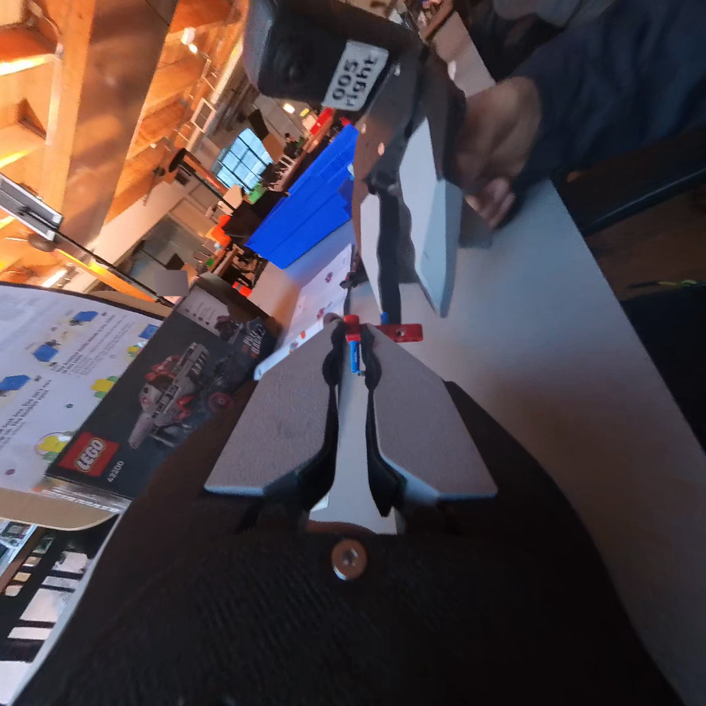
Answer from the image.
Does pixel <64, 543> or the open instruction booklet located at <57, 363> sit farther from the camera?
pixel <64, 543>

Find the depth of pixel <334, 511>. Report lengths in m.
0.194

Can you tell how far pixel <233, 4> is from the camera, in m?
4.878

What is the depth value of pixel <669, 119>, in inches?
7.9

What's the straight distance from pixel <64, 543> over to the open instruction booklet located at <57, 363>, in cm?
147.4

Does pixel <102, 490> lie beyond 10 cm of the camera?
Yes.

